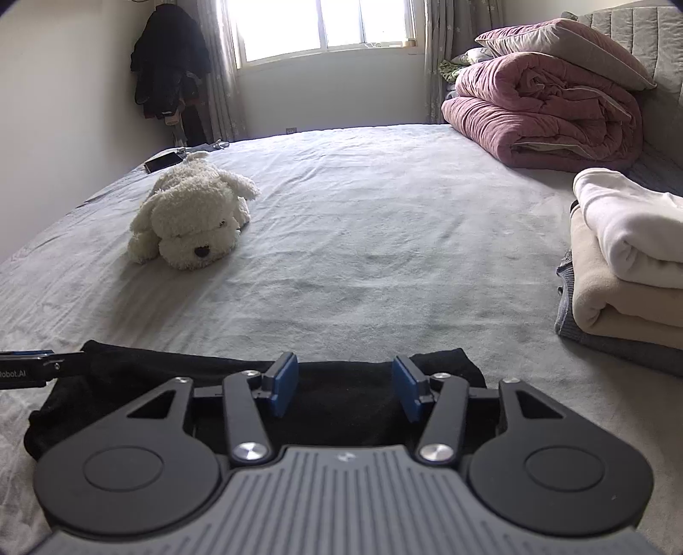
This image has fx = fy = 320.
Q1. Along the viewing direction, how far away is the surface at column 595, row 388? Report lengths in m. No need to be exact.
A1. 0.18

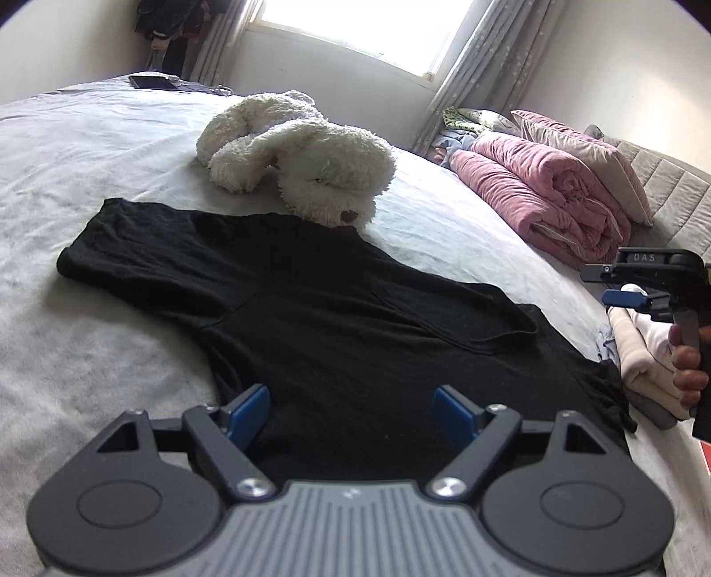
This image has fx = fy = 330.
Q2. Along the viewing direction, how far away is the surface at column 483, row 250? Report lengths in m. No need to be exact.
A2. 0.53

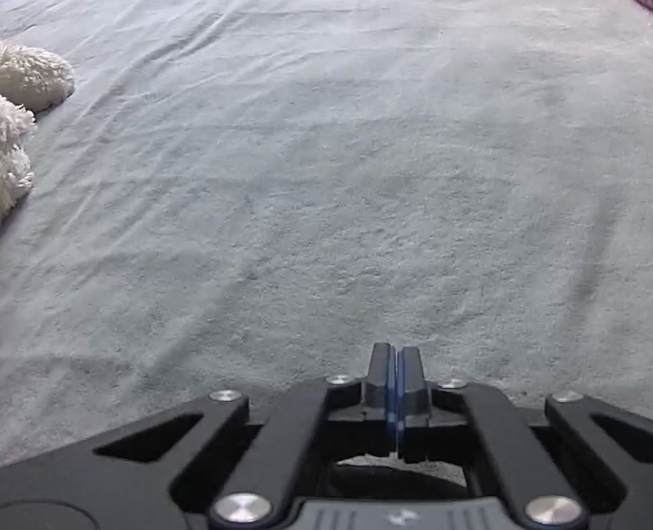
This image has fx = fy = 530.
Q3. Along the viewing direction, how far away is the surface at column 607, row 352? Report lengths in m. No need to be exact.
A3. 0.17

